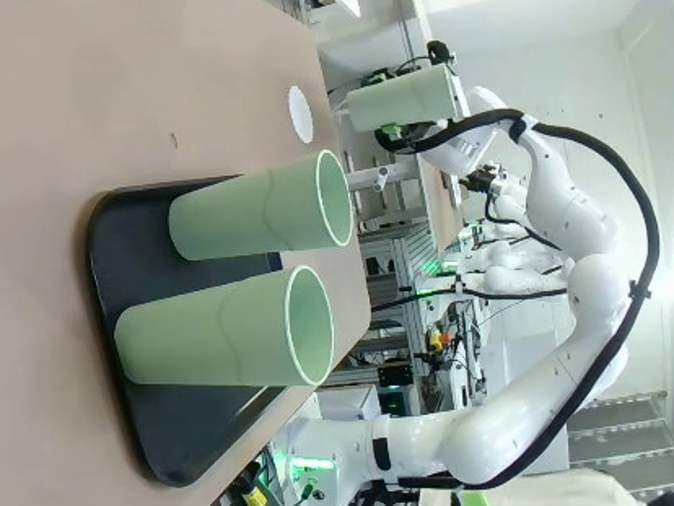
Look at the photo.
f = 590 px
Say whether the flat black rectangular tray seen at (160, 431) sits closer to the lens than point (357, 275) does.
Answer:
yes
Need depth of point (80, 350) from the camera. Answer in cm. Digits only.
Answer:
40.4
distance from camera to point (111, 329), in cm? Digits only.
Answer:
43.1
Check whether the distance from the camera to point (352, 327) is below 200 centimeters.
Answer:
yes
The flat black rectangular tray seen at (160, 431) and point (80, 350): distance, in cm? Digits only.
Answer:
11.5
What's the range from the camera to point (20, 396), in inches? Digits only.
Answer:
13.3
